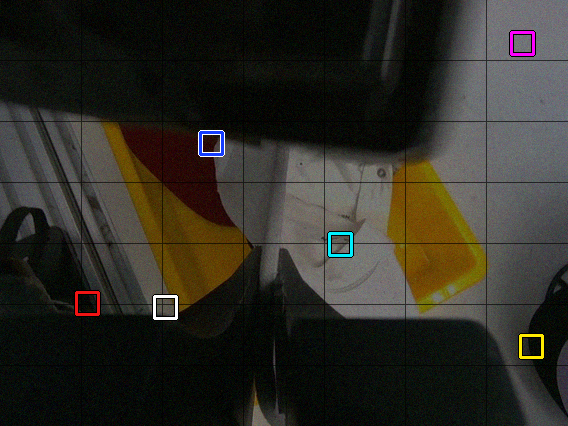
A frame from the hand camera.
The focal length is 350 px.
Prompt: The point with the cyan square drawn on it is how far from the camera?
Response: roughly 25.0 centimeters

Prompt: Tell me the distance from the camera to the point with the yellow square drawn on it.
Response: roughly 32.1 centimeters

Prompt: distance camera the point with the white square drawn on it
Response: roughly 32.5 centimeters

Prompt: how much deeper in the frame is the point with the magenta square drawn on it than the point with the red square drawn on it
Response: roughly 11.5 centimeters

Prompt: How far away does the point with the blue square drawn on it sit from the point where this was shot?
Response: roughly 33.5 centimeters

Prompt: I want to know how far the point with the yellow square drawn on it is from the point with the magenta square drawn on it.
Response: roughly 36.5 centimeters

